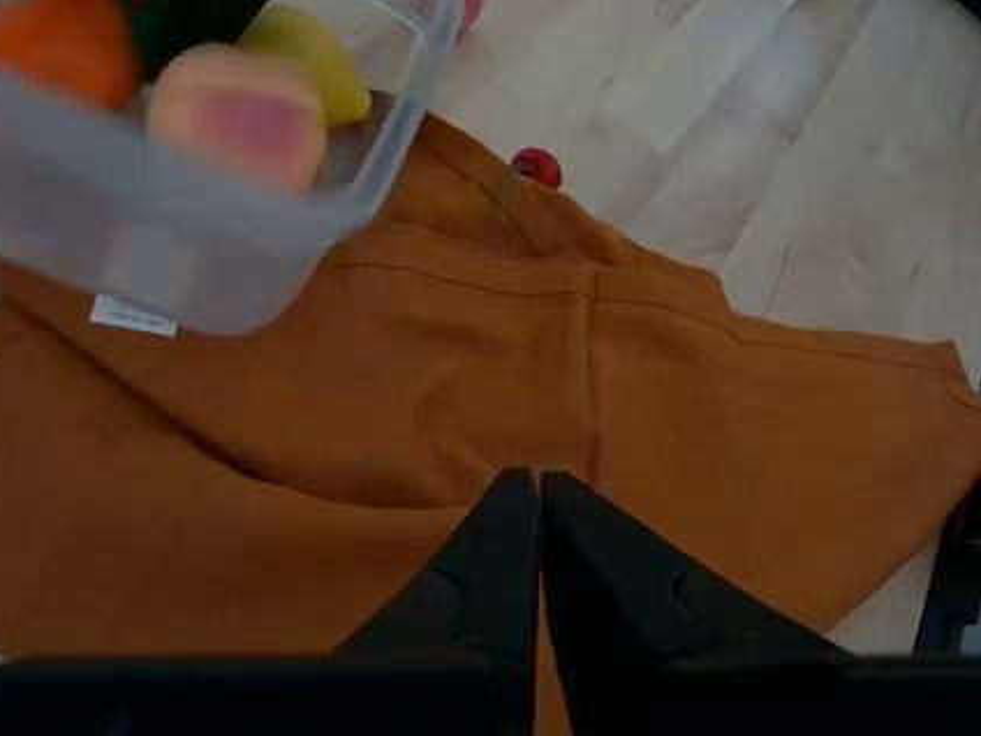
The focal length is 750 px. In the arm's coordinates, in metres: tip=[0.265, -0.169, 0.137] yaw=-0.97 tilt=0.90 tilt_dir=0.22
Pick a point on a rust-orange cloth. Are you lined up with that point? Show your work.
Rust-orange cloth: pixel (123, 491)
Going straight down, the gripper lands at: (312, 635)
Offset right in the image ~ -0.058 m
Offset up in the image ~ 0.037 m
Image right, in the arm's axes = (cos(yaw), sin(yaw)) = (cos(-0.97), sin(-0.97)) = (0.565, -0.825)
Image up, in the arm's axes = (-sin(yaw), cos(yaw)) = (0.825, 0.565)
Move = offset right * image right + offset up * image up = -0.058 * (0.565, -0.825) + 0.037 * (0.825, 0.565) = (-0.002, 0.069) m
New position = tip + move = (0.265, -0.169) + (-0.002, 0.069) = (0.263, -0.100) m
Distance to move = sqrt((-0.002)**2 + 0.069**2) = 0.069 m
Lined up (within 0.02 m)? 0.069 >= 0.02, so no
